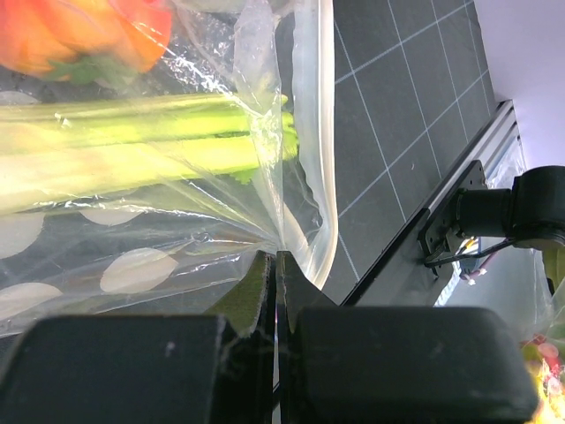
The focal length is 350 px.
**Question:** the depth at the spot at (507, 390)?
**Answer:** About 30 millimeters

**Question:** Is the spot at (516, 195) nearer to the camera than the spot at (224, 169), or the other way round?
**Answer:** The spot at (224, 169)

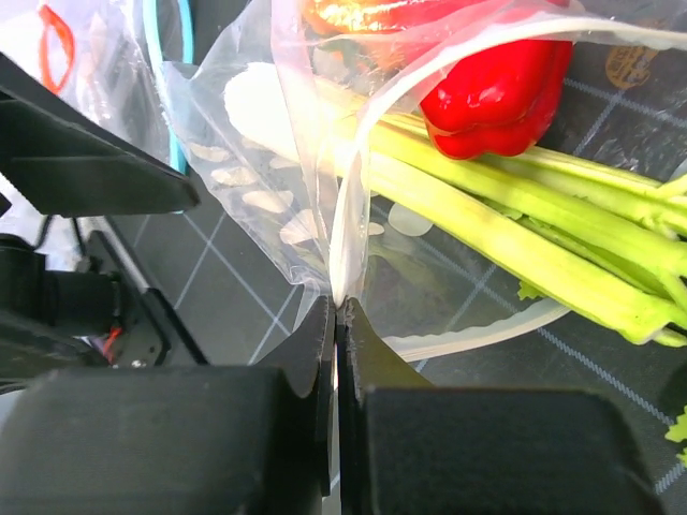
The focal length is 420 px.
**Question:** the depth at the spot at (223, 226)?
**Answer:** About 352 millimeters

**Question:** Is the spot at (102, 119) nearer to the camera than the spot at (616, 127), or the other way round?
**Answer:** The spot at (616, 127)

